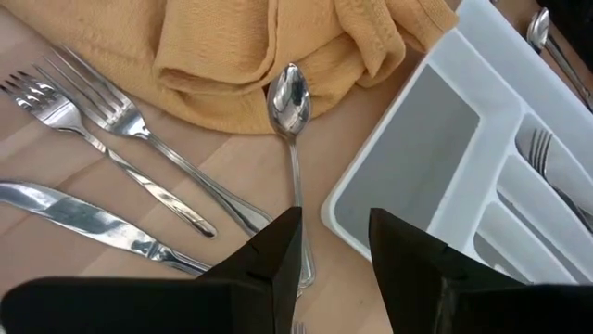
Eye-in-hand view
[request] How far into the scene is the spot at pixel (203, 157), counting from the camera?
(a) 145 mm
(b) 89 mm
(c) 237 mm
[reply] c
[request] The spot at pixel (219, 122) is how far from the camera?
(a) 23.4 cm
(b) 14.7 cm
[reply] a
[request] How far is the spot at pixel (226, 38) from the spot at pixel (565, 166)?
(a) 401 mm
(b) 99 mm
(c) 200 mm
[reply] a
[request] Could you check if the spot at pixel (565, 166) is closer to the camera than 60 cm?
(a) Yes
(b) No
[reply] a
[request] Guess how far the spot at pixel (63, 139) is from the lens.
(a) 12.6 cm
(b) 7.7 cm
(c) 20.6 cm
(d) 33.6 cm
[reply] c
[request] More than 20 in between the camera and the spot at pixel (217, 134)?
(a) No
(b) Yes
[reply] a
